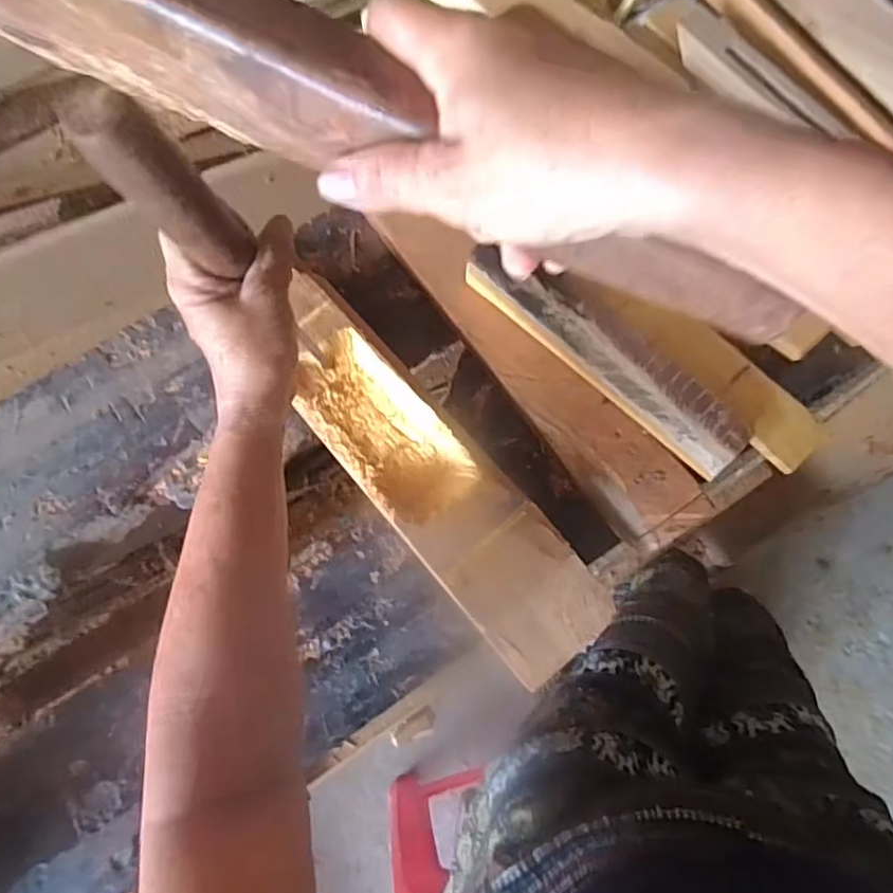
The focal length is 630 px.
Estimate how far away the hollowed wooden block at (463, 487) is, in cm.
47.7
